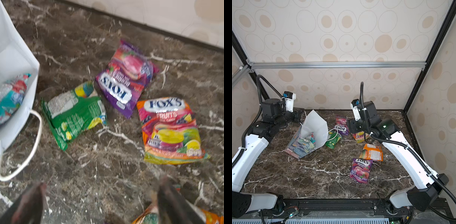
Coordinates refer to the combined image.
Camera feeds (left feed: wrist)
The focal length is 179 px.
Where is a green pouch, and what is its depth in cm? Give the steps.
Position in the image: (75, 114)
Edge pixels: (50, 127), (103, 104)
Size in the image = √((103 - 50)² + (127 - 104)²) = 58 px
Physical size ≈ 13.2 cm
Depth = focal length × physical size / size in the image = 179 × 13.2 / 58 = 40.7 cm
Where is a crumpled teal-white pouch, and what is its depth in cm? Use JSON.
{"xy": [1, 105], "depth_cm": 31.5}
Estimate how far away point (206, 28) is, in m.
0.51
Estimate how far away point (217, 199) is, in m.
0.36
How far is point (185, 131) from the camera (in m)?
0.38
